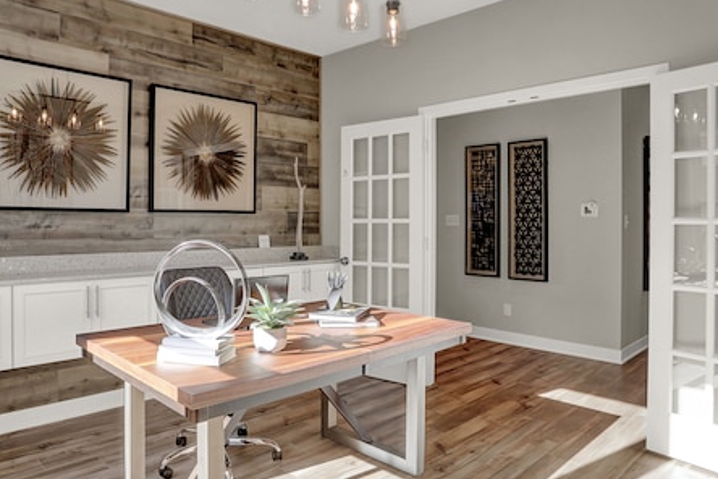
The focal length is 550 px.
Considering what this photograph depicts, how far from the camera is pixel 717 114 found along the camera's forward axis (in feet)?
9.55

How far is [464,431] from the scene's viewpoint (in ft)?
11.0

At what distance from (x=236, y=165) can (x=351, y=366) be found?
111 inches

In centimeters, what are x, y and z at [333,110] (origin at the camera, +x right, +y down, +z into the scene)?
(-24, -119, 498)

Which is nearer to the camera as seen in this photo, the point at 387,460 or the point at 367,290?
the point at 387,460

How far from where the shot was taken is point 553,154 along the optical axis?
537 centimetres

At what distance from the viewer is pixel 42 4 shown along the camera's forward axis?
3312 mm

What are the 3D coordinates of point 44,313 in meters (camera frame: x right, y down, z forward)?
(-1.80, 0.42, 3.01)

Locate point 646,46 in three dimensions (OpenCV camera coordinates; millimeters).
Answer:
(1637, -1111, 3212)

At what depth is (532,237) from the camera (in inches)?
218

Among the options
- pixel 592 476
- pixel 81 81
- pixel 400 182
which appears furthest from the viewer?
pixel 400 182

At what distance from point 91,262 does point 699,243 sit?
3.61 m

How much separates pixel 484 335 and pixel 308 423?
117 inches

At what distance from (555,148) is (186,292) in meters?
3.89

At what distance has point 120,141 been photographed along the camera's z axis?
12.1 feet

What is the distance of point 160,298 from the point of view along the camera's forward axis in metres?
1.99

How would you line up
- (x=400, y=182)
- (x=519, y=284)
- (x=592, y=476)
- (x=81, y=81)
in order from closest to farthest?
(x=592, y=476) < (x=81, y=81) < (x=400, y=182) < (x=519, y=284)

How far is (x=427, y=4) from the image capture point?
3.84 m

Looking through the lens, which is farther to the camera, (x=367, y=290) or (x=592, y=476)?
(x=367, y=290)

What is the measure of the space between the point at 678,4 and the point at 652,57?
0.30 m

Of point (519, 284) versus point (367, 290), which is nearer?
point (367, 290)

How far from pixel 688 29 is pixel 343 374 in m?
2.67

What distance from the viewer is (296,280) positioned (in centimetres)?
440
